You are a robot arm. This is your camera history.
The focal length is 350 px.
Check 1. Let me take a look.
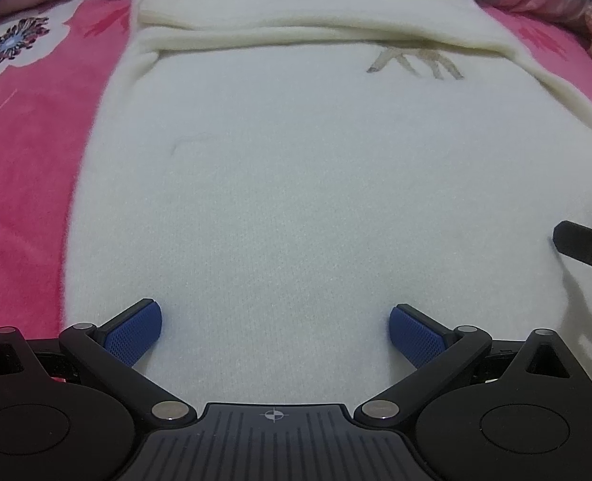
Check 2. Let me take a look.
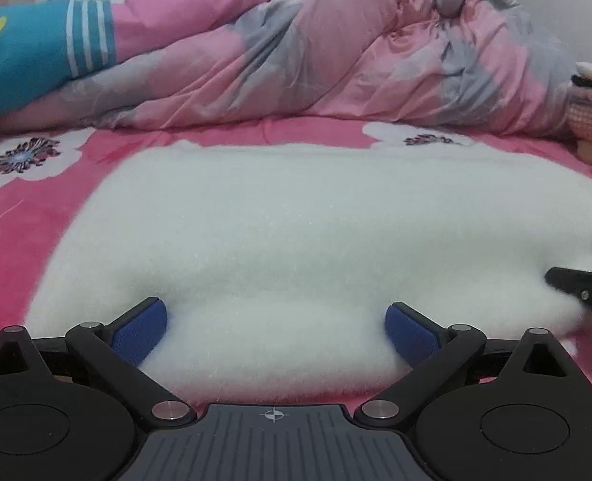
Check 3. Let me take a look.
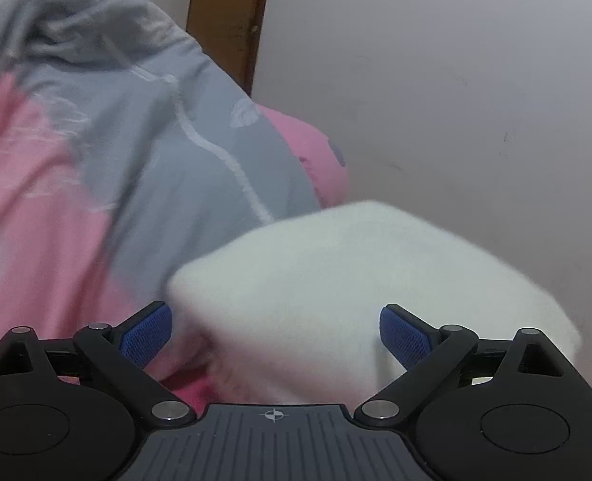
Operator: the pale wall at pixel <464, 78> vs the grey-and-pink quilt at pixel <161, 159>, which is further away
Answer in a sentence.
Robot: Between the pale wall at pixel <464, 78> and the grey-and-pink quilt at pixel <161, 159>, the greater distance from the camera belongs to the pale wall.
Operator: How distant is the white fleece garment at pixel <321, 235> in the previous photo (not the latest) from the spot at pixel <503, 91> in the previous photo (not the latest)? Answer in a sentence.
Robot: The spot at pixel <503, 91> in the previous photo (not the latest) and the white fleece garment at pixel <321, 235> in the previous photo (not the latest) are 56.7 centimetres apart.
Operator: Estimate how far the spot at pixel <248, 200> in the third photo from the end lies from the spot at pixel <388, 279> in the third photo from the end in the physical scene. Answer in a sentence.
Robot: The distance separating the spot at pixel <388, 279> in the third photo from the end and the spot at pixel <248, 200> in the third photo from the end is roughly 7.7 centimetres.
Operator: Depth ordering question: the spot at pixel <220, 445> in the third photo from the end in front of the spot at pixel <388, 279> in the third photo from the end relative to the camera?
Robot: Yes.
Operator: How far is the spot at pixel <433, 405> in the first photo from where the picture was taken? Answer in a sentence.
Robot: The distance from the camera to the spot at pixel <433, 405> in the first photo is 6.2 centimetres.
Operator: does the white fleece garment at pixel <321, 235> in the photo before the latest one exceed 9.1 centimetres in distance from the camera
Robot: Yes.
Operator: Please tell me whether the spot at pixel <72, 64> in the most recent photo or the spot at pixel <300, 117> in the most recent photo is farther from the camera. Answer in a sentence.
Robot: When the spot at pixel <72, 64> in the most recent photo and the spot at pixel <300, 117> in the most recent photo are compared by camera distance, the farther is the spot at pixel <300, 117> in the most recent photo.
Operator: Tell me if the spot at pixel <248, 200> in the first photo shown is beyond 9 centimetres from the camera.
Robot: Yes.
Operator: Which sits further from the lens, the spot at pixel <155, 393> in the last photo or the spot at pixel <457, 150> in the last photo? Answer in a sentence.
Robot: Seen from the camera, of the spot at pixel <457, 150> in the last photo and the spot at pixel <155, 393> in the last photo the further one is the spot at pixel <457, 150> in the last photo.
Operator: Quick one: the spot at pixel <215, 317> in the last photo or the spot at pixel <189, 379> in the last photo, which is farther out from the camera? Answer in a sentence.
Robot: In terms of distance to the camera, between the spot at pixel <189, 379> in the last photo and the spot at pixel <215, 317> in the last photo the larger belongs to the spot at pixel <189, 379> in the last photo.
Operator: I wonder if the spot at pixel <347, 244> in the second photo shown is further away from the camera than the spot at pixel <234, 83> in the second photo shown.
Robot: No.
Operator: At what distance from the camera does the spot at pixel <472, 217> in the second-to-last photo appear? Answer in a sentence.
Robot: Relative to the camera, the spot at pixel <472, 217> in the second-to-last photo sits at a depth of 18.6 centimetres.
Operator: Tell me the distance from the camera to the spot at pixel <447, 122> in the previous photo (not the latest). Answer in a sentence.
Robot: The spot at pixel <447, 122> in the previous photo (not the latest) appears at a camera distance of 54.4 centimetres.
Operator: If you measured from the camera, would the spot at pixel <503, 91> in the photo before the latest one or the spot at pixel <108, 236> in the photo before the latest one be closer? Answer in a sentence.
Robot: Comparing how far the spot at pixel <503, 91> in the photo before the latest one and the spot at pixel <108, 236> in the photo before the latest one are from the camera, the nearer is the spot at pixel <108, 236> in the photo before the latest one.
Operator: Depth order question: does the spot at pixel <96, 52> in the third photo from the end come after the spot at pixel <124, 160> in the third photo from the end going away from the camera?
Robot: Yes.
